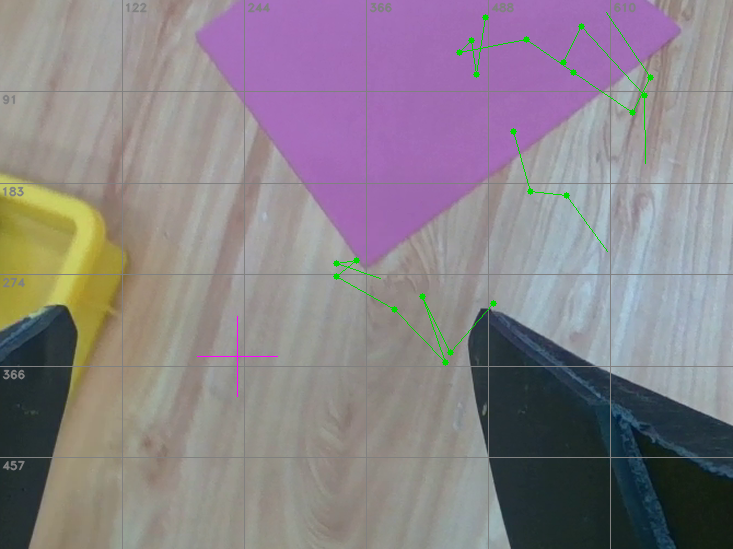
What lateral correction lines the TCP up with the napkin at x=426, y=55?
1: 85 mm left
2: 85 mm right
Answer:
2
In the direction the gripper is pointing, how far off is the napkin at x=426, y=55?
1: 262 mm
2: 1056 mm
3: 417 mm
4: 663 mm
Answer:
1
